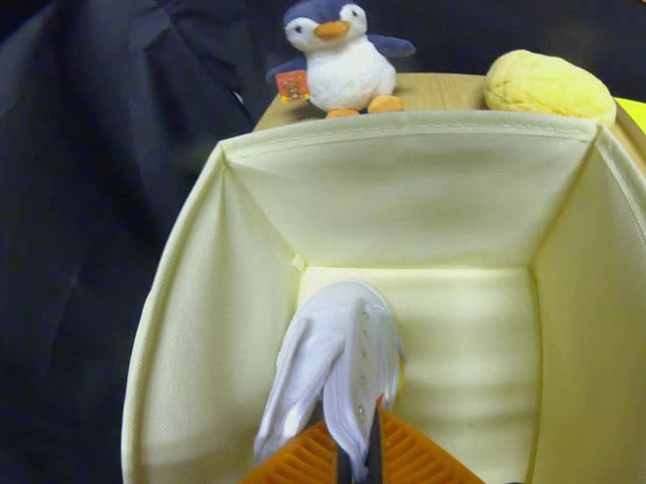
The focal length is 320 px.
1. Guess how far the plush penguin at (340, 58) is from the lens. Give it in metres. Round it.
Roughly 0.32 metres from the viewpoint.
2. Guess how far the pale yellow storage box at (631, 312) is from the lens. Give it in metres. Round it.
Roughly 0.09 metres from the viewpoint.
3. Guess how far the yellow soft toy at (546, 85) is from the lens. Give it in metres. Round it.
Roughly 0.24 metres from the viewpoint.
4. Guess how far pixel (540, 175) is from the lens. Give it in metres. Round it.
Roughly 0.15 metres from the viewpoint.
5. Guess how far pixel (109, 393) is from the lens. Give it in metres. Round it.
Roughly 0.47 metres from the viewpoint.
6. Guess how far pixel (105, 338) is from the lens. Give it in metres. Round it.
Roughly 0.53 metres from the viewpoint.
